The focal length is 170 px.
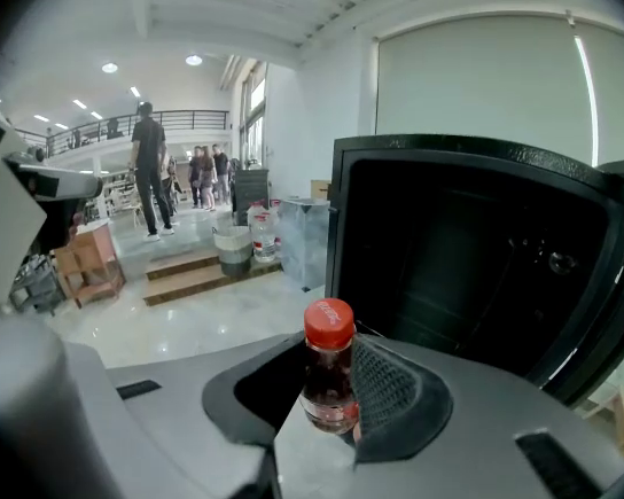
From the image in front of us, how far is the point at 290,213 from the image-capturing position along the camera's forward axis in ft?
4.91

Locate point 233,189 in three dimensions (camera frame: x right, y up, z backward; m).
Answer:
(-1.142, 0.852, -2.354)

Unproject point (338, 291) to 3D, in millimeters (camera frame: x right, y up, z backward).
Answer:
(49, -79, -310)

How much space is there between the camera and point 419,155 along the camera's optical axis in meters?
0.15

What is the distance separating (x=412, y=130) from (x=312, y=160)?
1.16 metres

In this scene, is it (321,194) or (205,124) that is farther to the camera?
(205,124)

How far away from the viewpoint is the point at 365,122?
1.33 metres

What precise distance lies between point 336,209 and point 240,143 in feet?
22.35

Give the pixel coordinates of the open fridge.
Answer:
[469, 259]

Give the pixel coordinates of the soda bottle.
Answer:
[330,365]

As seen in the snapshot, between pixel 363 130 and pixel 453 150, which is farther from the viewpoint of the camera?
pixel 363 130

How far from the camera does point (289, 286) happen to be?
166.7 cm

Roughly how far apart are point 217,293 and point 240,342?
0.66m

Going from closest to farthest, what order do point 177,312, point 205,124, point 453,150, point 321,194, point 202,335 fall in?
1. point 453,150
2. point 202,335
3. point 177,312
4. point 321,194
5. point 205,124

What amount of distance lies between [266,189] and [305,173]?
26.72 inches

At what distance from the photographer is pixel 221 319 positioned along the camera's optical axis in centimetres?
122.3

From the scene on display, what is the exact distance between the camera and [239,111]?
538.2cm

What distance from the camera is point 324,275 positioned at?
5.383 feet

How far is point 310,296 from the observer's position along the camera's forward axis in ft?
4.96
